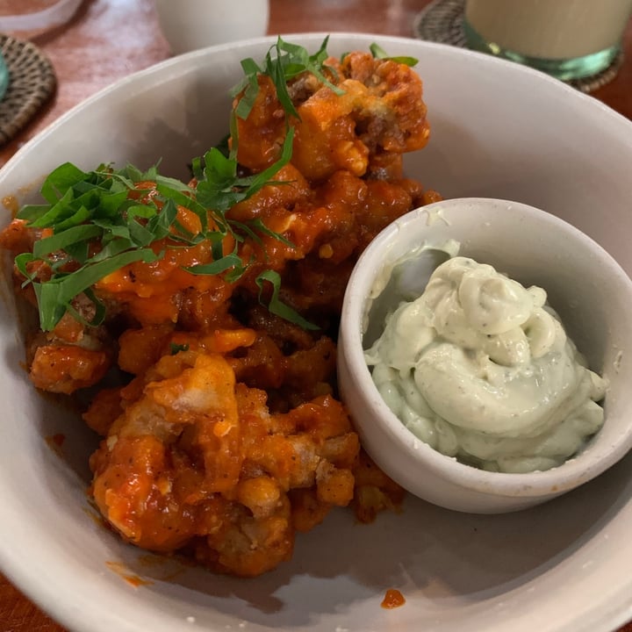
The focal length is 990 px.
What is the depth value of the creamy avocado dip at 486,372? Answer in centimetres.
21.1 centimetres.
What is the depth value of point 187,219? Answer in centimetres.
21.3 centimetres.
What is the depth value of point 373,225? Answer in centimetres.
24.5 centimetres.
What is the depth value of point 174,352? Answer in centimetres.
21.5 centimetres.
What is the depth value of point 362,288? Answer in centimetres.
22.5 centimetres.
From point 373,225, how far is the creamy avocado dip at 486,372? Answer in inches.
2.1 inches.
